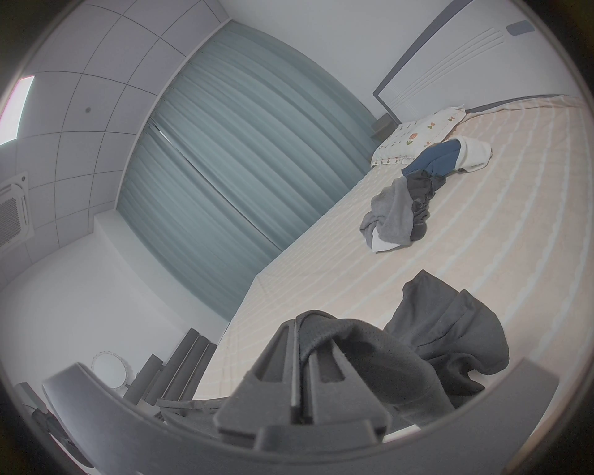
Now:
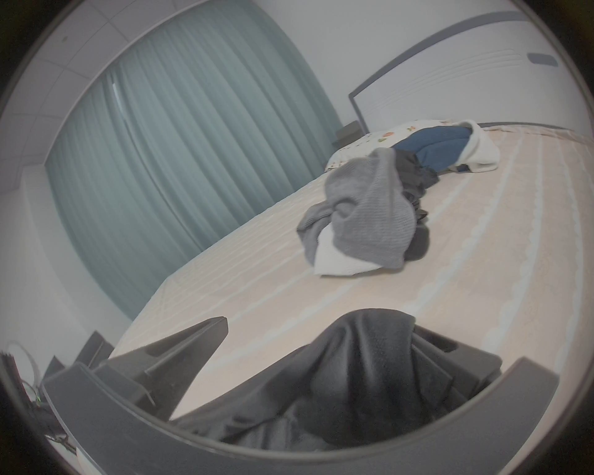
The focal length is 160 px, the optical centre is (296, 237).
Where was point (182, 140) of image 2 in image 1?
[244, 167]
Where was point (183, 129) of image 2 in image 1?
[243, 158]
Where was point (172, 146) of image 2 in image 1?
[237, 173]
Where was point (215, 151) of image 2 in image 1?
[274, 170]
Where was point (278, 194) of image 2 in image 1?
[335, 193]
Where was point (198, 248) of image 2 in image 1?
[277, 248]
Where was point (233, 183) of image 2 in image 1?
[295, 192]
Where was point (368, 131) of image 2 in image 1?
[399, 121]
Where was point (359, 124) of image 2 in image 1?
[390, 116]
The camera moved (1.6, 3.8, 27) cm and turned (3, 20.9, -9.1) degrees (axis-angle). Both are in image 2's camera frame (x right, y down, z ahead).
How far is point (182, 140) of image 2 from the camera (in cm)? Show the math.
Match in image 1: (244, 167)
Lens distortion: too large to triangulate
Depth ≈ 102.1 cm
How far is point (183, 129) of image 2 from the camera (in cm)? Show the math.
Match in image 1: (243, 158)
Lens distortion: too large to triangulate
Depth ≈ 99.4 cm
